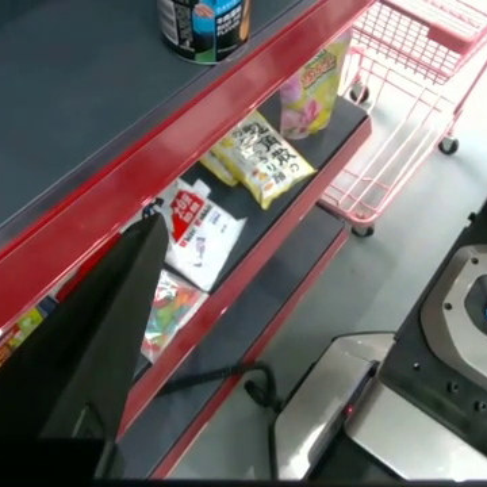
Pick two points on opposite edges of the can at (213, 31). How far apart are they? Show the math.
Actual size ≈ 6.2 cm
Edges: (163, 31), (248, 31)
Size in pixels = 248 - 163 = 85 px
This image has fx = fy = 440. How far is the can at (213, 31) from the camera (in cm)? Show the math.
Distance = focal length · actual size / size in pixels = 440 · 6.2 / 85 = 32.1 cm
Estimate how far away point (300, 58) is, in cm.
39.8
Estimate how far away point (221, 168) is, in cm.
77.5
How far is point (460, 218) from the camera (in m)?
1.563
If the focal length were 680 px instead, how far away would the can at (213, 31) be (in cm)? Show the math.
Distance = focal length · actual size / size in pixels = 680 · 6.2 / 85 = 49.6 cm
